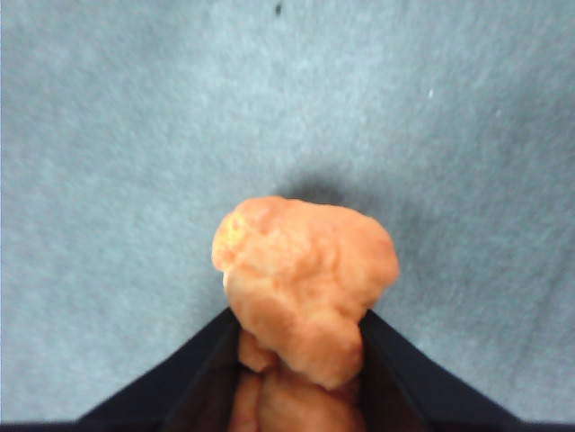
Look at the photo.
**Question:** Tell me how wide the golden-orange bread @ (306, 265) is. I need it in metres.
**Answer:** My estimate is 0.044 m.

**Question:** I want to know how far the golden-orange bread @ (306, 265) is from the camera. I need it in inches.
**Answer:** Around 3.9 in.

